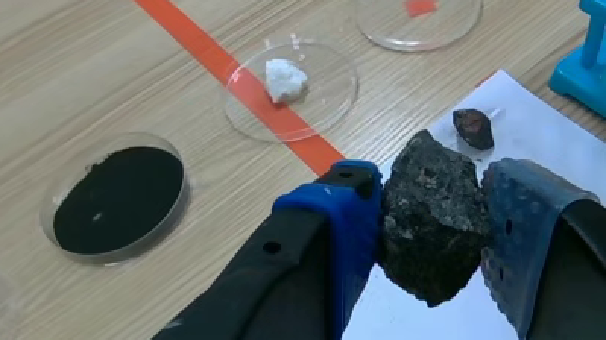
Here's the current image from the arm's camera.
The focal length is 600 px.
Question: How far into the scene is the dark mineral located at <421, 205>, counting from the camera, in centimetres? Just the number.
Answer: 11.5

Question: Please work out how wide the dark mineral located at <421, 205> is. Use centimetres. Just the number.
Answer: 2.3

